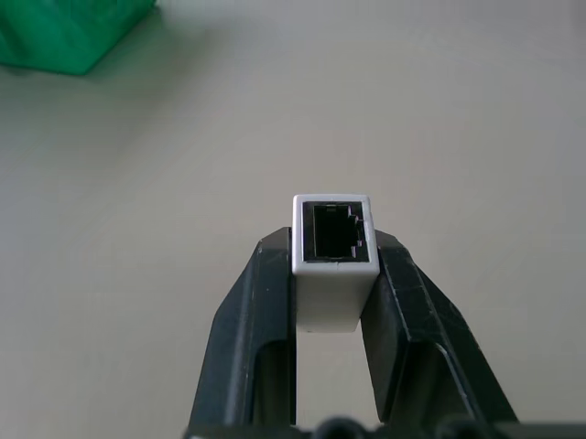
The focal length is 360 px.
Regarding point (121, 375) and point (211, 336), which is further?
point (121, 375)

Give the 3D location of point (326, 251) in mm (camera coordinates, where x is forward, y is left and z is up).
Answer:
(84, -8, -7)

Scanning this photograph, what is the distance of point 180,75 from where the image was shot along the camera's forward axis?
0.192 m

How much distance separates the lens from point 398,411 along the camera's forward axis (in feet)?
0.220

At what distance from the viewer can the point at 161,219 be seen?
0.445 feet

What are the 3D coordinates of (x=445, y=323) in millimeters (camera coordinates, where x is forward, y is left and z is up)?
(63, -27, -18)

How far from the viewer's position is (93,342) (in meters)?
0.107

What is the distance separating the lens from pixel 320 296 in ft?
0.258

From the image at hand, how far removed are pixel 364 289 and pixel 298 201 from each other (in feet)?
0.079

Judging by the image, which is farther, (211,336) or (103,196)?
(103,196)

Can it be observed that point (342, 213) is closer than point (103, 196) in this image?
Yes

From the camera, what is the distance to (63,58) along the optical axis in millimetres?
186

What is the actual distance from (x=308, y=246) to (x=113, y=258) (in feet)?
0.273

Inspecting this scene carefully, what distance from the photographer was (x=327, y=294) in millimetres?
78

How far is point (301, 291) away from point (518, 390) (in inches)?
2.56

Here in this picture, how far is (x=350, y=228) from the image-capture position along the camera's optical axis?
0.271 feet
